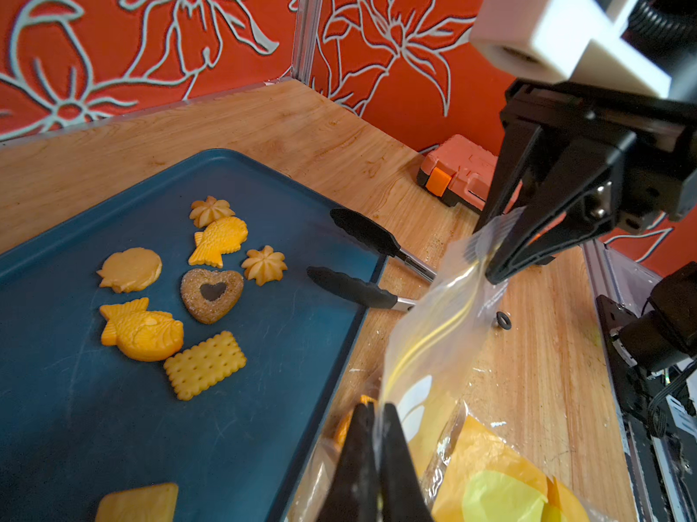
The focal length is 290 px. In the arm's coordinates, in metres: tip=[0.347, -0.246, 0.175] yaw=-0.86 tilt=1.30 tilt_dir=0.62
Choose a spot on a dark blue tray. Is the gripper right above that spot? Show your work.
Dark blue tray: at (45, 407)
Spot straight below the gripper: (309, 503)
Offset right in the image ≈ -0.171 m
Offset up in the image ≈ 0.036 m
Image right, in the arm's axes = (cos(yaw), sin(yaw)) = (cos(-0.86), sin(-0.86)) = (0.652, -0.758)
Image up, in the arm's axes = (-sin(yaw), cos(yaw)) = (0.758, 0.652)
Move = offset right × image right + offset up × image up = -0.171 × (0.652, -0.758) + 0.036 × (0.758, 0.652) = (-0.084, 0.153) m
Goal = tip + move = (0.347, -0.246) + (-0.084, 0.153) = (0.263, -0.093) m
Distance to move = √((-0.084)² + 0.153²) = 0.175 m
Lined up (within 0.02 m)? 0.175 ≥ 0.02, so no
